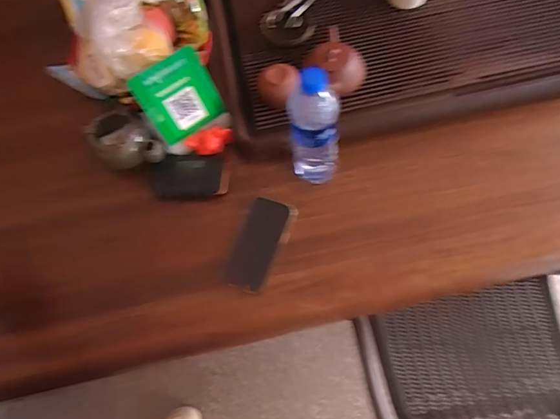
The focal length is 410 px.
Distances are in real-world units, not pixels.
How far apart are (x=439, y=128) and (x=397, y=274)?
27.0 centimetres

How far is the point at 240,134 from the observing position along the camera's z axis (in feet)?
2.33

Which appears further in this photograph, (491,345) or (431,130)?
(491,345)

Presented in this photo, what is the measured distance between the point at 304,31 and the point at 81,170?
18.46 inches

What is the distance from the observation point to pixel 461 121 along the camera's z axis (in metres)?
0.70

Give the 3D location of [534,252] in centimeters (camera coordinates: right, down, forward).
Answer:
(39.5, 6.7, 61.7)

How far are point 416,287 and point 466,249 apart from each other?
10.0 cm

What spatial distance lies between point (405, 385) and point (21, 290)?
2.402 ft

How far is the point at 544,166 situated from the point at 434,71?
245 mm

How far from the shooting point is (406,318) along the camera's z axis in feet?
2.94

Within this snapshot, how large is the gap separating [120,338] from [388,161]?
50.6 cm

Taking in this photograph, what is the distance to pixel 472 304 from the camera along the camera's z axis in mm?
902

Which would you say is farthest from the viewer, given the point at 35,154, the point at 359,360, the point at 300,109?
the point at 359,360

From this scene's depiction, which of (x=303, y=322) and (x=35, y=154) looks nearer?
(x=303, y=322)

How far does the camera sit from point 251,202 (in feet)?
2.23

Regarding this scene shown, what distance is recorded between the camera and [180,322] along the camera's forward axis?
62.8 centimetres

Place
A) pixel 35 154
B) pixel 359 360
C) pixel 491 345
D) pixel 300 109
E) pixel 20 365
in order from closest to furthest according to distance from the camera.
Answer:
pixel 300 109 < pixel 20 365 < pixel 35 154 < pixel 491 345 < pixel 359 360

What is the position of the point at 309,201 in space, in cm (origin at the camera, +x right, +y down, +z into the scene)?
(5.0, -1.3, 68.3)

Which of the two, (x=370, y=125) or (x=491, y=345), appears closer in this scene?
(x=370, y=125)

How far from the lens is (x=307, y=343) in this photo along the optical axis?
127.4 cm

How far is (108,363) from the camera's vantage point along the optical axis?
0.63 m

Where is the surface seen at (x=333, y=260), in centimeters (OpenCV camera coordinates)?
(8.4, 8.0, 63.7)

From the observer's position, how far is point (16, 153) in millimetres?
806
